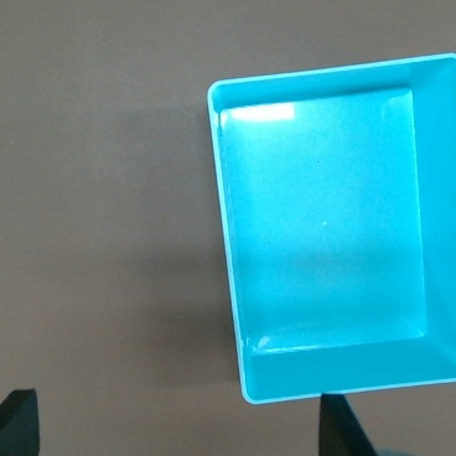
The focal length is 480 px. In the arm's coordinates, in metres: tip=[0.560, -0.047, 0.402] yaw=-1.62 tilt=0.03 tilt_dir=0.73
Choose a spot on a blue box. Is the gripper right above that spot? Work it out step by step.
Blue box: at (342, 164)
Going straight down, the gripper lands at: (208, 249)
Offset right in the picture ≈ 0.154 m
Offset up in the picture ≈ 0.097 m
Picture right, in the arm's axes = (cos(yaw), sin(yaw)) = (cos(-1.62), sin(-1.62)) = (-0.049, -0.999)
Picture up, in the arm's axes = (-sin(yaw), cos(yaw)) = (0.999, -0.049)
Move = offset right × picture right + offset up × picture up = 0.154 × (-0.049, -0.999) + 0.097 × (0.999, -0.049) = (0.089, -0.159) m
New position = tip + move = (0.560, -0.047) + (0.089, -0.159) = (0.649, -0.206) m
Distance to move = √(0.089² + (-0.159)²) = 0.182 m
Lined up (within 0.02 m)? 0.182 ≥ 0.02, so no
